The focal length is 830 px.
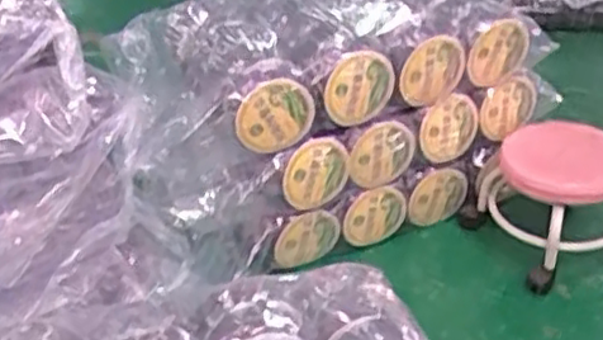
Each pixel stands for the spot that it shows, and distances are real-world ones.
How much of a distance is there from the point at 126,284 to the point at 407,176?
608mm

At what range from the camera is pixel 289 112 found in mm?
1515

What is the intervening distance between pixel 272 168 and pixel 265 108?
0.485 ft

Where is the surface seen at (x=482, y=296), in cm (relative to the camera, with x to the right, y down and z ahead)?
(37.6, 26.3, 172.5)

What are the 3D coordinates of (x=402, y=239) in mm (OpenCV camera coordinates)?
(223, 153, 1834)

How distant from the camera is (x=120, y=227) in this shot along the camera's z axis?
1.474 metres

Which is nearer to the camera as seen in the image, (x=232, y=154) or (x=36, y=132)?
(x=36, y=132)

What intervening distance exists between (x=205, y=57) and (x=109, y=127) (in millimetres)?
228

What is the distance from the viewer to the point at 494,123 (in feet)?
6.005

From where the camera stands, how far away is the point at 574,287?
1750 mm

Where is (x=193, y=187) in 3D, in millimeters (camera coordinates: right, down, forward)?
(-212, 33, 1635)

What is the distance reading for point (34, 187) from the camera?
1.400m

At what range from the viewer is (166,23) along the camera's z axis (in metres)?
1.740

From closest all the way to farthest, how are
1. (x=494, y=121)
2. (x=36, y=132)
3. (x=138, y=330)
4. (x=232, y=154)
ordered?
(x=138, y=330) < (x=36, y=132) < (x=232, y=154) < (x=494, y=121)

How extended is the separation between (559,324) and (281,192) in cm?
62.2

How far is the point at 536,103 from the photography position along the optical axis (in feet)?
5.741

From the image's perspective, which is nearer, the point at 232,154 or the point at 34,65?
the point at 34,65

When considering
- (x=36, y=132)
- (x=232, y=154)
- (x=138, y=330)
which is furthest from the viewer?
(x=232, y=154)

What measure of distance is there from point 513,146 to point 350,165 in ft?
1.150

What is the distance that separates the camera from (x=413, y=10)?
5.464 feet

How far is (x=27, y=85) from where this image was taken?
1.422m

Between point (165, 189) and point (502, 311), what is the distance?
716 mm

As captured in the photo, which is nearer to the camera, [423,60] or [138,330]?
[138,330]
